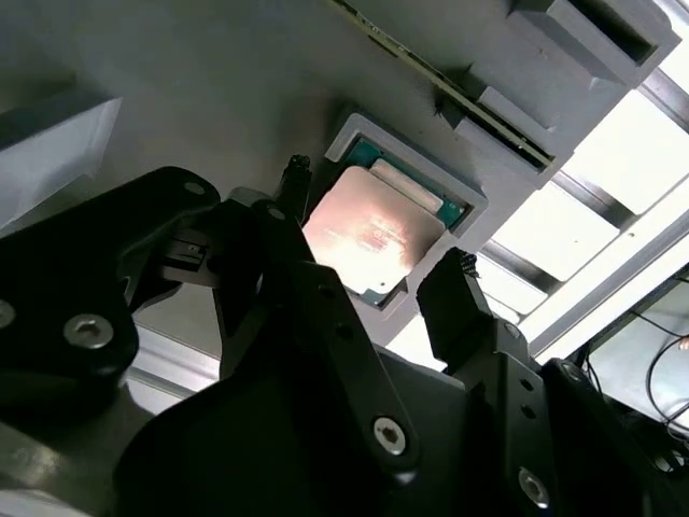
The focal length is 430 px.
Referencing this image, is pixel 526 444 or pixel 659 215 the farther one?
pixel 659 215

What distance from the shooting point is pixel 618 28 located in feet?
0.365

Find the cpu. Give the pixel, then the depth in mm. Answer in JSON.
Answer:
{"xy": [371, 231], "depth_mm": 151}

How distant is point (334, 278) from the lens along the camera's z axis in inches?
3.63

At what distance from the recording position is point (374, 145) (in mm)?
139

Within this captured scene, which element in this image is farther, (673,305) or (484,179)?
(673,305)

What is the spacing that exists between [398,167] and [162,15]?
3.44 inches

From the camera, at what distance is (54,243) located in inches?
2.83

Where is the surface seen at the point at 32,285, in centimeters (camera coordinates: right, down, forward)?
(-4.6, 0.4, 6.3)

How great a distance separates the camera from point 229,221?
0.104 m

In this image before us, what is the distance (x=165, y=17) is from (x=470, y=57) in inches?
3.76

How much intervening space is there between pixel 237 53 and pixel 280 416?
11.5 cm

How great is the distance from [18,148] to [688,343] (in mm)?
1483

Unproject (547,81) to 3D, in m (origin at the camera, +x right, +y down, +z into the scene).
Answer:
(0.066, -0.057, 0.137)

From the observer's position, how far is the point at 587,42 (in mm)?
110

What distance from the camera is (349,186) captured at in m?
0.143

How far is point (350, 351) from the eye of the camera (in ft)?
0.245

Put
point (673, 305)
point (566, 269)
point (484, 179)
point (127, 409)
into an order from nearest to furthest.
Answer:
point (127, 409), point (484, 179), point (566, 269), point (673, 305)
